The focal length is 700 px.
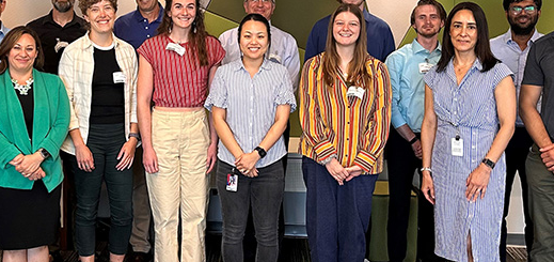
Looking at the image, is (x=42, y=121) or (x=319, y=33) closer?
(x=42, y=121)

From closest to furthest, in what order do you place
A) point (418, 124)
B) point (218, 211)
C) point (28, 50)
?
point (28, 50), point (418, 124), point (218, 211)

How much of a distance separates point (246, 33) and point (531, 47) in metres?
1.43

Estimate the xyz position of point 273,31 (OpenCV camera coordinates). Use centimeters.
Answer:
(-2, -62, 437)

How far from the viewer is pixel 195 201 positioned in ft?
12.0

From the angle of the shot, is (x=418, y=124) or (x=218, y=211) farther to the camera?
(x=218, y=211)

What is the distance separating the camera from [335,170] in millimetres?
3436

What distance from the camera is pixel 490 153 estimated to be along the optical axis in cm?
325

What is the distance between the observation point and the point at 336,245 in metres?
3.64

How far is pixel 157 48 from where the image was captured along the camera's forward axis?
11.8ft

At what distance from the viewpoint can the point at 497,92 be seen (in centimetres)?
324

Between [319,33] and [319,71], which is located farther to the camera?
[319,33]

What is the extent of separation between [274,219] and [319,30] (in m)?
1.25

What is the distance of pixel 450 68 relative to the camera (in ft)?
11.1

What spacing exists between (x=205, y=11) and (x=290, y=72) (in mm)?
1632

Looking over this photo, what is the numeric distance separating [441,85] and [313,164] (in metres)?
0.73

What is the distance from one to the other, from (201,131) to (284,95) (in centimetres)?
48

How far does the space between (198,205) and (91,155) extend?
24.4 inches

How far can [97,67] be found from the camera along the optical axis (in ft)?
11.8

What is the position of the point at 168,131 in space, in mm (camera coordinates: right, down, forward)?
(-569, 0, 3608)

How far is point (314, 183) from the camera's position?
11.7 feet

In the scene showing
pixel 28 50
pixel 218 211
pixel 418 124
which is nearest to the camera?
pixel 28 50

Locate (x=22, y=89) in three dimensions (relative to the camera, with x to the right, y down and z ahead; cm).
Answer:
(-121, -20, 327)
